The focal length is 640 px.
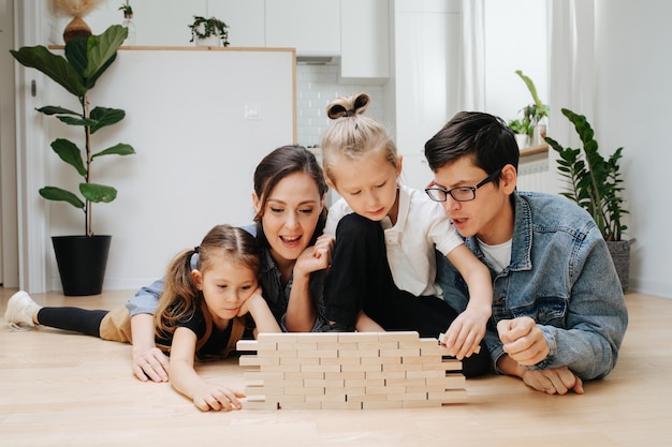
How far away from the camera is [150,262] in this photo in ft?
12.9

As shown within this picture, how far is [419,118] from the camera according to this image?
5.20 m

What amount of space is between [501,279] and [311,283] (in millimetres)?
479

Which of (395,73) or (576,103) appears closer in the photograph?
(576,103)

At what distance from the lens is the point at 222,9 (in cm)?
529

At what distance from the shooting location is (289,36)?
5324mm

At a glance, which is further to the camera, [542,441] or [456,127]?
[456,127]

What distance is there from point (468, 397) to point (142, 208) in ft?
9.87

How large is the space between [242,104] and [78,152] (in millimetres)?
1008

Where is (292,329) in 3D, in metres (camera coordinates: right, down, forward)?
(-0.12, 0.28, 1.69)

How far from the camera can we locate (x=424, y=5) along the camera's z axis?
517 centimetres

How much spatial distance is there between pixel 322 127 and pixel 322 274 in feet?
13.6

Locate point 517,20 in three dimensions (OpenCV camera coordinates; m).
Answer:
(1.36, -1.51, 4.75)

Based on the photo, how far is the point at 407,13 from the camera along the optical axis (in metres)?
5.13

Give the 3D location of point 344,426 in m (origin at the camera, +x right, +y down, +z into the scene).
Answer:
(0.01, 0.36, 1.14)

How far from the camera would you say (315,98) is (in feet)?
18.7

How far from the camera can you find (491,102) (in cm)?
473

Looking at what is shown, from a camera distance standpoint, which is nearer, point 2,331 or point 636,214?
point 2,331

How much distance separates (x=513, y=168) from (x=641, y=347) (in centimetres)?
78

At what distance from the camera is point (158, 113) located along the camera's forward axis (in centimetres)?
393

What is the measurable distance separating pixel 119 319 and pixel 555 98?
105 inches

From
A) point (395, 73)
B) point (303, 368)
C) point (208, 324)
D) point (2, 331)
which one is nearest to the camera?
point (303, 368)

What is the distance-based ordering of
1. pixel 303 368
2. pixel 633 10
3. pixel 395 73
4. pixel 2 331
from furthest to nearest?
1. pixel 395 73
2. pixel 633 10
3. pixel 2 331
4. pixel 303 368
